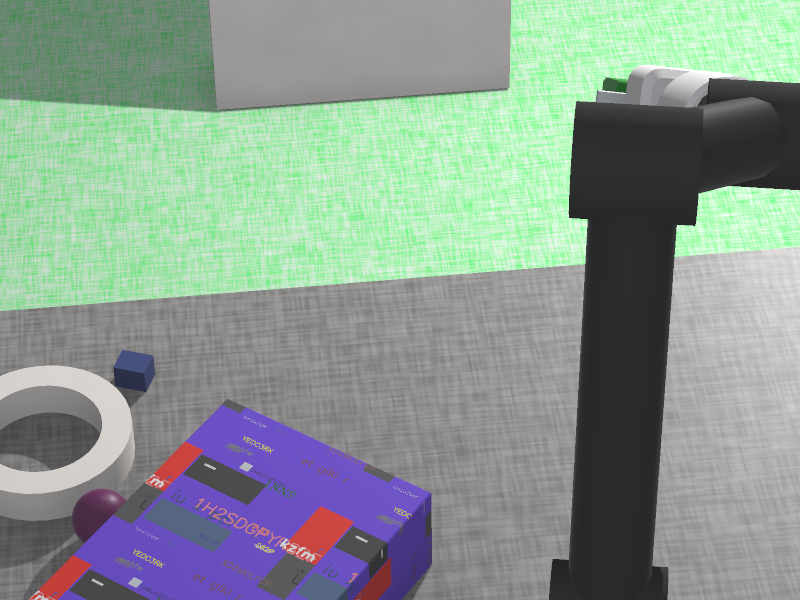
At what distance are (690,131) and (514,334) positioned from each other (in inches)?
21.82

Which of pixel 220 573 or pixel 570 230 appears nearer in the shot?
pixel 220 573

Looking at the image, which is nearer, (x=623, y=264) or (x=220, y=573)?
(x=623, y=264)

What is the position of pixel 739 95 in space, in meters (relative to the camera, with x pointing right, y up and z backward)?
(0.171, 0.103, -1.322)

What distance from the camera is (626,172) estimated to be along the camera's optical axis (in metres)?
1.191

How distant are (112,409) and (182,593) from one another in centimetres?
20.1

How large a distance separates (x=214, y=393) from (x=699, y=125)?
0.581 meters

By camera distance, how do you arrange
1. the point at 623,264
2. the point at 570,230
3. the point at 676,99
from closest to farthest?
the point at 623,264
the point at 676,99
the point at 570,230

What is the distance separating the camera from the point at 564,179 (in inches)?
115.88

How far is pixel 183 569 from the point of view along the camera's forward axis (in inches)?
59.05

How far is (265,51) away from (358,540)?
153.8 cm

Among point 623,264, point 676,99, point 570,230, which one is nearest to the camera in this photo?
point 623,264

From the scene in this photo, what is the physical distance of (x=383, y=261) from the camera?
284.5 cm

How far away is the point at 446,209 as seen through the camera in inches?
114.47

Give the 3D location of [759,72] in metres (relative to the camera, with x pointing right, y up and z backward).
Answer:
(0.421, 0.267, -3.084)

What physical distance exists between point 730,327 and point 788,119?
438 mm

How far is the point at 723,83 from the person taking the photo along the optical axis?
4.362 ft

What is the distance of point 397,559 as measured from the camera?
1.536m

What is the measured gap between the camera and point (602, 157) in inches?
46.92

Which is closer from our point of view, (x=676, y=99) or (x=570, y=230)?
(x=676, y=99)

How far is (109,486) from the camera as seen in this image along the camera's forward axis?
5.336ft

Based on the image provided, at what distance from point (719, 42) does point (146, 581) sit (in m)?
1.778

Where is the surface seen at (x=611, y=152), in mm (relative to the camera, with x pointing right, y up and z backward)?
(96, 67, -1191)
